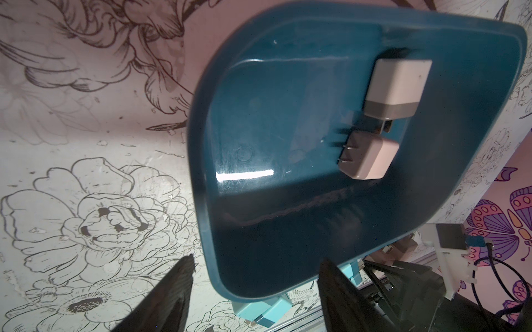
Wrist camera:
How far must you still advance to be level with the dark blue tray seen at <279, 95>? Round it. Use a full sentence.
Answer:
For the fingertips to be even with the dark blue tray seen at <279, 95>, the arm must advance 0.08 m.
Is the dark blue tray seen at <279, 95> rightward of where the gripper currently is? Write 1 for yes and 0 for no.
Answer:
1
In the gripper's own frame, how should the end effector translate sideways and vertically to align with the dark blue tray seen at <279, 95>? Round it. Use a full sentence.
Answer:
To line the gripper up with the dark blue tray seen at <279, 95> in its own frame, it should move 0.02 m right and 0.07 m up.
